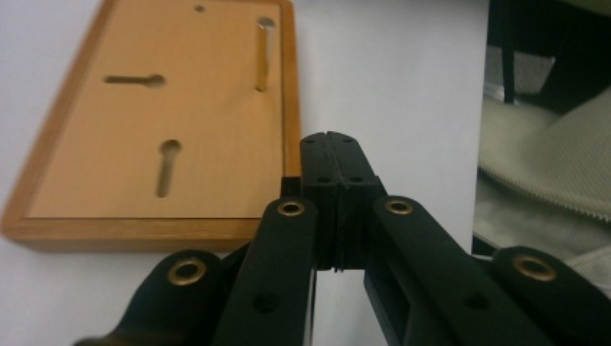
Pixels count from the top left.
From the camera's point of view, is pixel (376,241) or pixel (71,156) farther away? Probably pixel (71,156).
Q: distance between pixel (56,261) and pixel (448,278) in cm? I get 15.6 centimeters.
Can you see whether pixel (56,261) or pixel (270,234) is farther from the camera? The more distant is pixel (56,261).
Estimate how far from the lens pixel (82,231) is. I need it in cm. The camera is 12.4 centimeters from pixel (82,231).
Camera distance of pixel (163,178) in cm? The camera is 13.9 centimeters from pixel (163,178).
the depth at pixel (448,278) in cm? Estimated at 5.6 centimeters.
